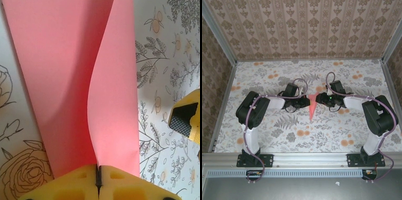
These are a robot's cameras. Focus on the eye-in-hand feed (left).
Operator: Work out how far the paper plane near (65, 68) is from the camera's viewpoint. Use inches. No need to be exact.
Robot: It's roughly 4in from the lens.
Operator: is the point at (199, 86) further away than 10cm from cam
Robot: Yes
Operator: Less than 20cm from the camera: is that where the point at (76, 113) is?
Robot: Yes
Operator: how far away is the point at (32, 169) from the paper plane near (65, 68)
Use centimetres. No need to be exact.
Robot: Close to 5cm.
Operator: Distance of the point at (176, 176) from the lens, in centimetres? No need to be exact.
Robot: About 21cm.
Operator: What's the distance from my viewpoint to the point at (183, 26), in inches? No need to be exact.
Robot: Looks like 8in.
